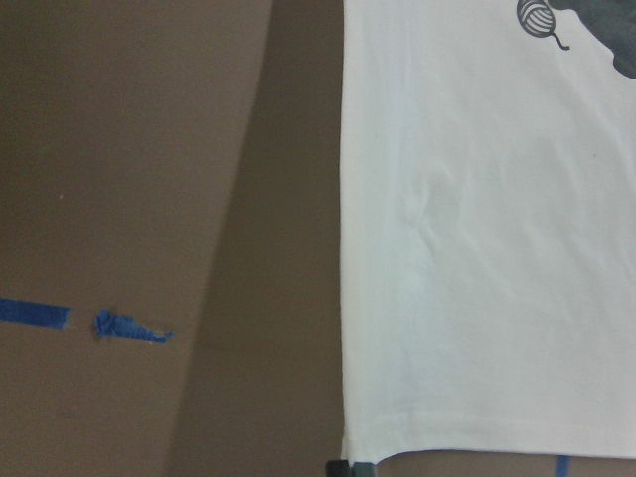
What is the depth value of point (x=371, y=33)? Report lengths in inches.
That's 10 in.
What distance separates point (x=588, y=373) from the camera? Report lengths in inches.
Roughly 12 in from the viewpoint.
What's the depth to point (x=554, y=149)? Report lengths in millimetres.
Estimated at 302 mm.
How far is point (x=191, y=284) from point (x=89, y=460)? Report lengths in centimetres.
Around 9 cm.
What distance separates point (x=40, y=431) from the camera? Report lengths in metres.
Roughly 0.21 m from the viewpoint.
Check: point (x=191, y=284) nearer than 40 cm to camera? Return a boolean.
True
